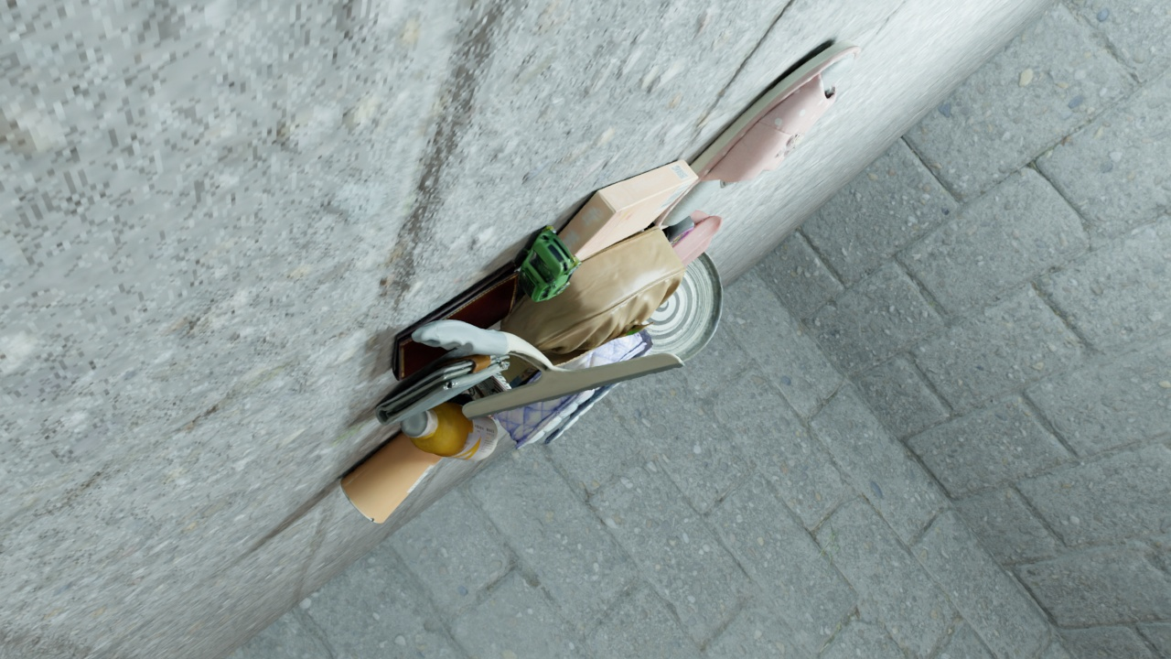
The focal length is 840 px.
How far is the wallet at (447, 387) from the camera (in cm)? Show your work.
Endpoints: (379, 423), (505, 356)
Physical size ≈ 15.0 cm
Size in pixels = √((505 - 379)² + (423 - 356)²) = 143 px
Distance from the camera = focal length × physical size / size in pixels = 840 × 15.0 / 143 = 88.1 cm
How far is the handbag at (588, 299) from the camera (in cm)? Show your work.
Endpoints: (504, 331), (663, 232)
Physical size ≈ 19.4 cm
Size in pixels = √((663 - 504)² + (331 - 232)²) = 187 px
Distance from the camera = focal length × physical size / size in pixels = 840 × 19.4 / 187 = 87.1 cm
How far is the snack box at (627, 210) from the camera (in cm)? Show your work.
Endpoints: (561, 241), (695, 173)
Physical size ≈ 13.9 cm
Size in pixels = √((695 - 561)² + (241 - 173)²) = 150 px
Distance from the camera = focal length × physical size / size in pixels = 840 × 13.9 / 150 = 77.8 cm
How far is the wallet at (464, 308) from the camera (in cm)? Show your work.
Endpoints: (391, 363), (517, 282)
Physical size ≈ 13.0 cm
Size in pixels = √((517 - 391)² + (363 - 282)²) = 150 px
Distance from the camera = focal length × physical size / size in pixels = 840 × 13.0 / 150 = 72.8 cm
